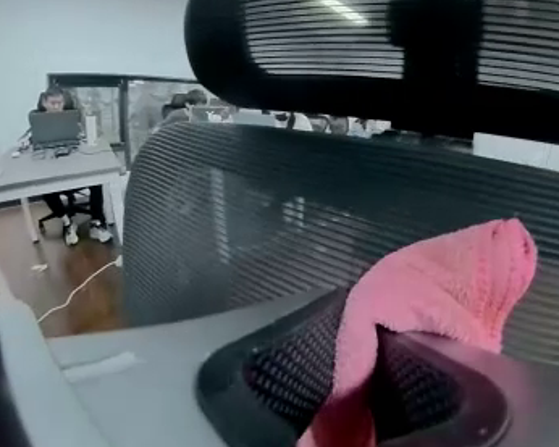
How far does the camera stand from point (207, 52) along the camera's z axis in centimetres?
15.9

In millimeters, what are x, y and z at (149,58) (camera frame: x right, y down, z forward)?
(-1675, -1812, 2496)

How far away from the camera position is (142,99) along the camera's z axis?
2769 mm

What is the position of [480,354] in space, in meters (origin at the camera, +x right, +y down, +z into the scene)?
(0.062, 0.048, 0.060)

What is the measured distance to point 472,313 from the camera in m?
0.083

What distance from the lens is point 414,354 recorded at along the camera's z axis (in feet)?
0.247

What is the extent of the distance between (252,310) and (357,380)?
5.8 centimetres

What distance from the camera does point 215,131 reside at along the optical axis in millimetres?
180

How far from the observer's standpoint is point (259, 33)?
0.135 m

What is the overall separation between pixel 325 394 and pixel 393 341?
0.134 feet

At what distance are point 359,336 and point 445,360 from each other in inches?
1.58

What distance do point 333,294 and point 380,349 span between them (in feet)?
0.106

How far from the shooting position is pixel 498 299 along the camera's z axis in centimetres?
8.1

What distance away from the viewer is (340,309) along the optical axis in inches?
4.03

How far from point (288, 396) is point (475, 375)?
0.205 feet

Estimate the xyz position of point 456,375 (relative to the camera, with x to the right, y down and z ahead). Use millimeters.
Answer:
(48, 49, 57)

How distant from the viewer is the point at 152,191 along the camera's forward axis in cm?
21.5
